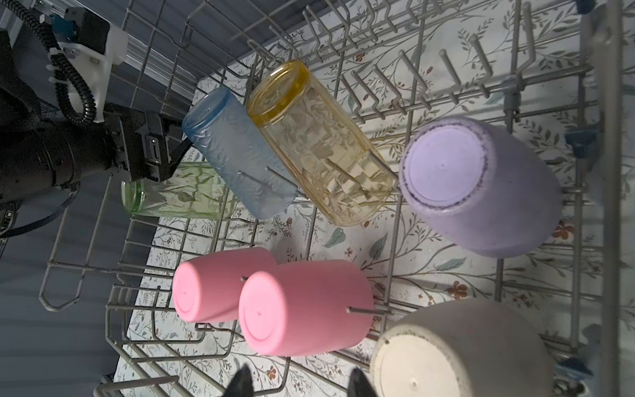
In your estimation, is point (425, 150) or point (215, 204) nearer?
point (425, 150)

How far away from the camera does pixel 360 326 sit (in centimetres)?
28.4

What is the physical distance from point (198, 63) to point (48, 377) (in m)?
0.754

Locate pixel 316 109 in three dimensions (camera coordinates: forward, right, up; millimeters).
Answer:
(254, -1, 65)

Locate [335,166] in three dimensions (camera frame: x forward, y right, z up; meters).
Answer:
(0.275, 0.014, 0.026)

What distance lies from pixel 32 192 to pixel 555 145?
17.44 inches

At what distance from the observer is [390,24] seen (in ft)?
1.415

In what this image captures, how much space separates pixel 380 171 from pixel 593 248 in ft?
0.537

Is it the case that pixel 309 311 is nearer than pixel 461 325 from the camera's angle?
No

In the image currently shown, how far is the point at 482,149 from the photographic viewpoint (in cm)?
16.4

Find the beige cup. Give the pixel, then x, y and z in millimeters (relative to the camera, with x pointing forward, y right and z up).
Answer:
[459, 374], at (145, 63, -73)

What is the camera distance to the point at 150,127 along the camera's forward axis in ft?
1.044

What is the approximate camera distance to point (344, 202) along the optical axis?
303mm

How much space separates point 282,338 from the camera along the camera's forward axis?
22.9 centimetres

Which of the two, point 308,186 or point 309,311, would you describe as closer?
point 309,311

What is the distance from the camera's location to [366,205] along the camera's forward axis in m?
0.309

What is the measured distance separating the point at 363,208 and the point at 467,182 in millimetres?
149

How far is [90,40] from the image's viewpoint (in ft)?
0.943
